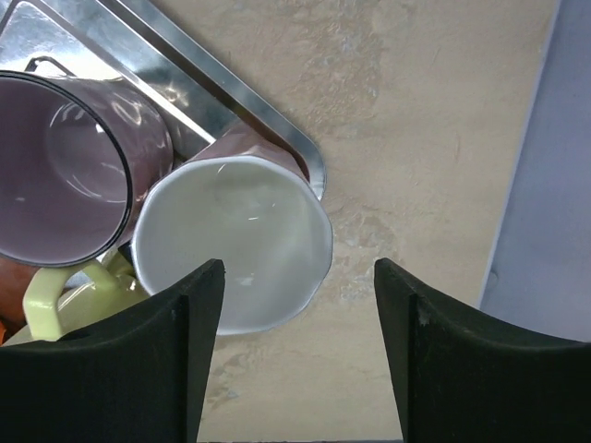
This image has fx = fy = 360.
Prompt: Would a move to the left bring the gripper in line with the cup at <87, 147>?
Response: Yep

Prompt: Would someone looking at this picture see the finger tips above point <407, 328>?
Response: Yep.

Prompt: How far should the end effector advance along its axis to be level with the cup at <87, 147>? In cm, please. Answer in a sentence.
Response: Moving straight along its axis, the tool tip reaches the level of the cup at <87, 147> after 10.5cm.

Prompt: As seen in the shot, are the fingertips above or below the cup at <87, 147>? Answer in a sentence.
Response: The fingertips appear below the cup at <87, 147> in the shot.

